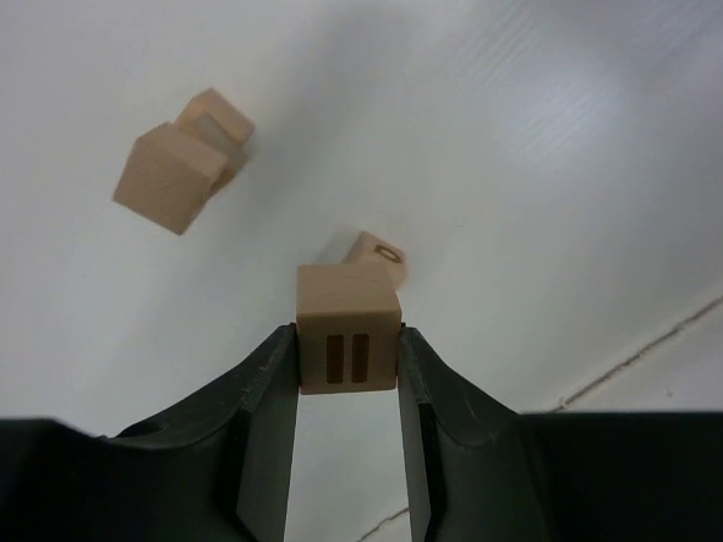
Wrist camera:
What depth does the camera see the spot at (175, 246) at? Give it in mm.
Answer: 297 mm
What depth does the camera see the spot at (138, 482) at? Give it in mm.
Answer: 50 mm
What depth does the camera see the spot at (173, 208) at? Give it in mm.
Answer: 192 mm
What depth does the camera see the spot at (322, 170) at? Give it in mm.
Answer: 273 mm
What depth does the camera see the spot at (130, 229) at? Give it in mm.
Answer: 292 mm
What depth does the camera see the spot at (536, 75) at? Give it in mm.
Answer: 246 mm
